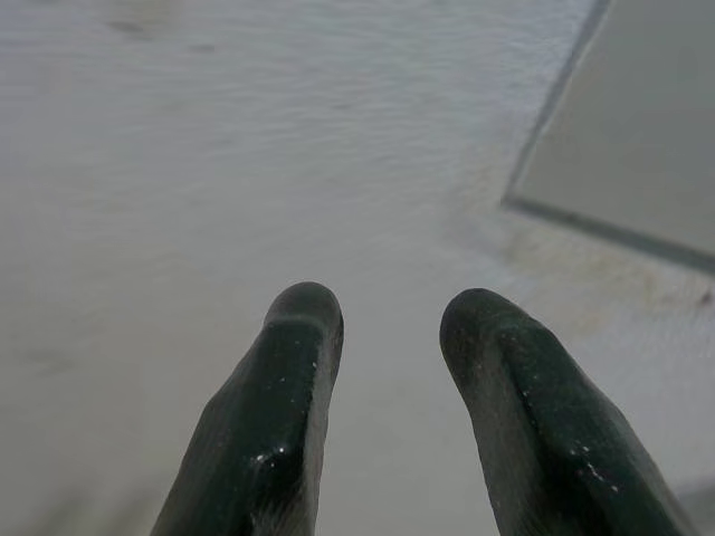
Range to pixel [590, 396]?
A: 6.3 centimetres B: 12.5 centimetres C: 24.6 centimetres
A
closest to cam between pixel [486, 319] and pixel [111, 238]?
A: pixel [111, 238] B: pixel [486, 319]
B
Pixel [516, 25] nearer to the lens than pixel [505, 355]?
A: No B: Yes
A
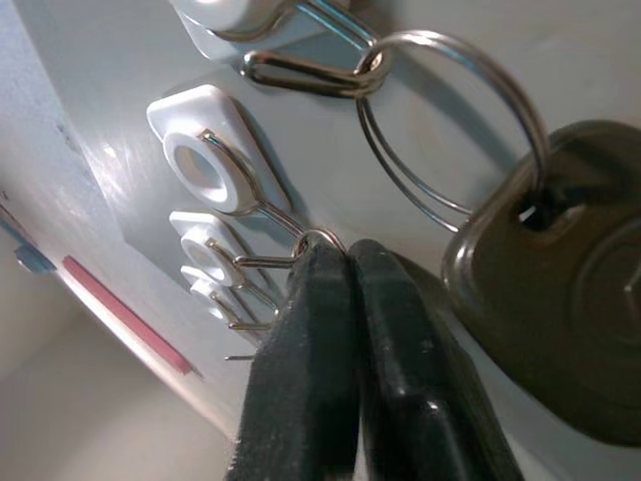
Range to pixel [392, 151]?
A: 4.2 centimetres B: 7.9 centimetres
B
closest to cam between pixel [518, 228] and pixel [212, 67]?
A: pixel [212, 67] B: pixel [518, 228]
B
Pixel [228, 261] nearer to the lens than pixel [342, 269]?
A: Yes B: No
B
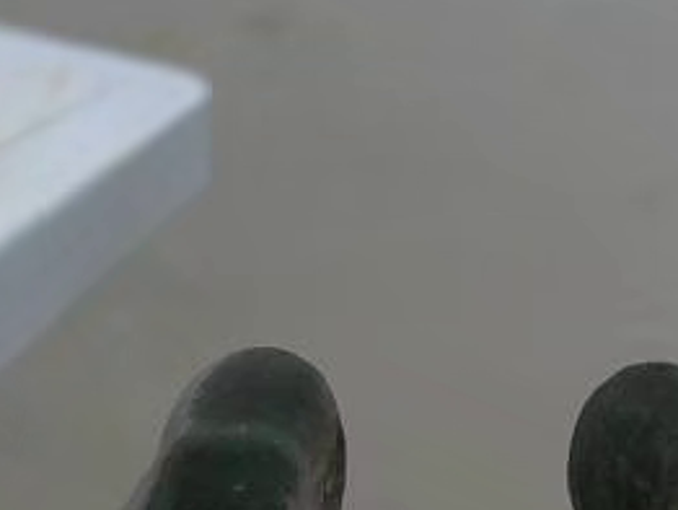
Range to pixel [21, 210]?
A: 12.8 centimetres B: 19.5 centimetres C: 29.7 centimetres
C
closest to cam between pixel [661, 397] and pixel [161, 159]?
A: pixel [161, 159] B: pixel [661, 397]
B
Pixel [601, 423] nearer to the lens than pixel [47, 293]?
A: Yes B: No
A
